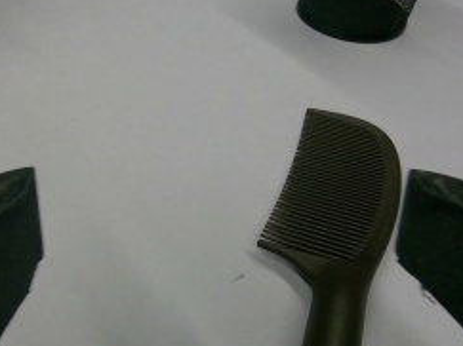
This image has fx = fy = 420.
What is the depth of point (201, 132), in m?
0.23
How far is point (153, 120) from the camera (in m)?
0.23
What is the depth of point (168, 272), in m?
0.17
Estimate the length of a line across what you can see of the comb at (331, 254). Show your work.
Real size ~ 4.6 cm
Edges: (261, 238), (376, 265)
Size in pixels = sqrt((376 - 261)**2 + (265 - 238)**2) = 118 px
